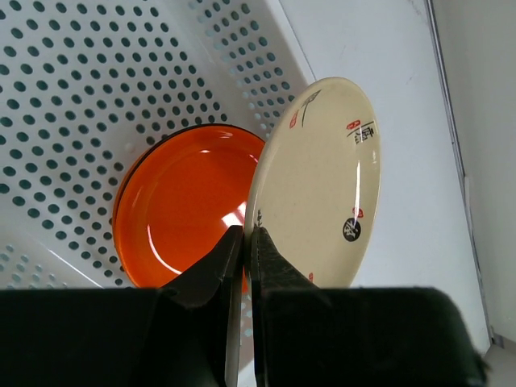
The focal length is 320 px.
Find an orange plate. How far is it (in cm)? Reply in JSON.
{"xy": [183, 193], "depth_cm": 24.5}
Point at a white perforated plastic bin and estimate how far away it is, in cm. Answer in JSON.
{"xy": [102, 78], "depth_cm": 22.6}
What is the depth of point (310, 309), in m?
0.032
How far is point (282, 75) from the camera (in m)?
0.233
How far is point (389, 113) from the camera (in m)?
0.412
